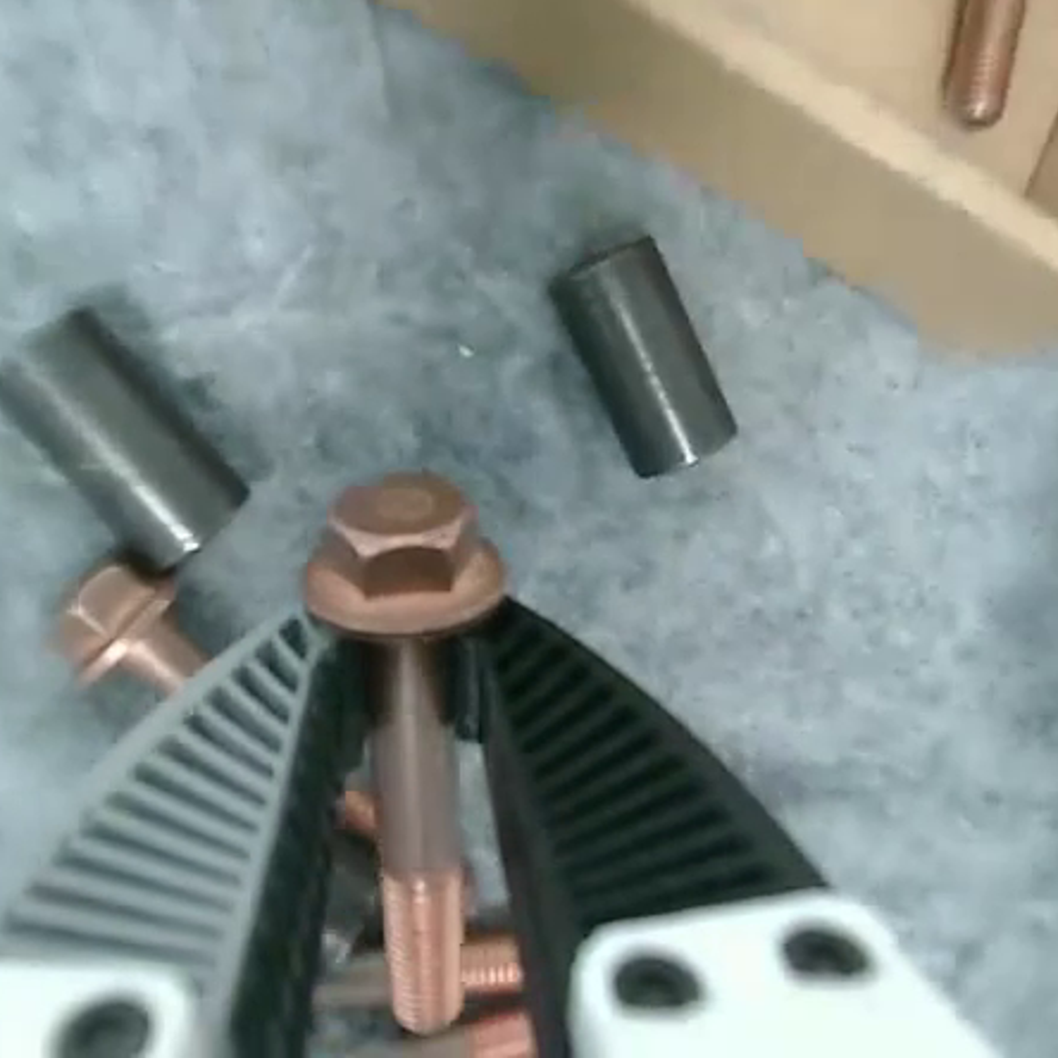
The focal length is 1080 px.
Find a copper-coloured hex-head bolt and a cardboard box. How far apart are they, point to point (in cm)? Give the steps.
Copper-coloured hex-head bolt: at (113, 618), depth ≈ 14.3 cm
Cardboard box: at (797, 20), depth ≈ 17.3 cm
Difference across the image ≈ 13.5 cm
Depth difference = 17.3 - 14.3 = 3.0 cm
Distance = √(difference across the image² + depth difference²) = √(13.5² + 3.0²) = 13.8 cm
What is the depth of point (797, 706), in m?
0.180
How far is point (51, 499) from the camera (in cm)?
15.5
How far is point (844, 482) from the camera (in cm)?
17.9
